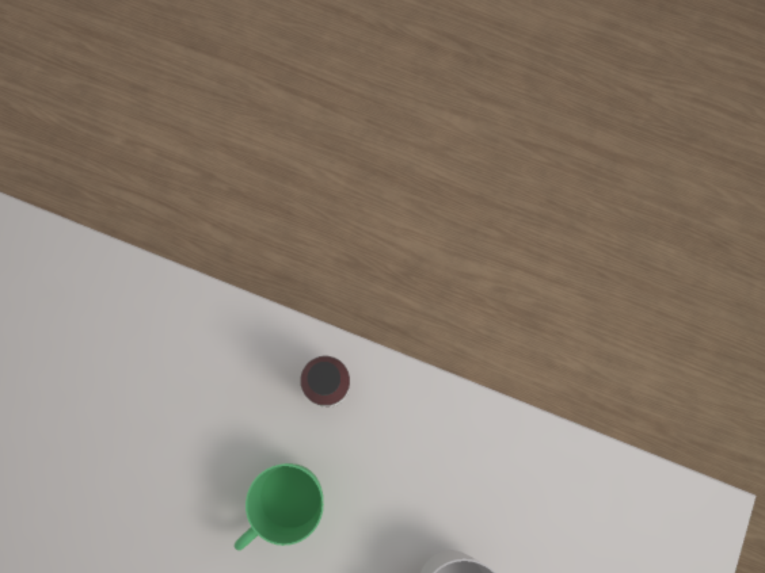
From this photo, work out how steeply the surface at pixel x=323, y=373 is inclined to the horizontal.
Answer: 0°
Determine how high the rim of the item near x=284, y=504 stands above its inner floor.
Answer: 6.8cm
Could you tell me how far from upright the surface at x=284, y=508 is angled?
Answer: 90°
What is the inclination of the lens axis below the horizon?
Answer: 78°
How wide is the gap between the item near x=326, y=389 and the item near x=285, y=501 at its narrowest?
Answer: 6.0cm
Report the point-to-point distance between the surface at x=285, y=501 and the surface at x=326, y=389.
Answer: 16.0cm
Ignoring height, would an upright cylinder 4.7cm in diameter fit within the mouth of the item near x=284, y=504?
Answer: yes
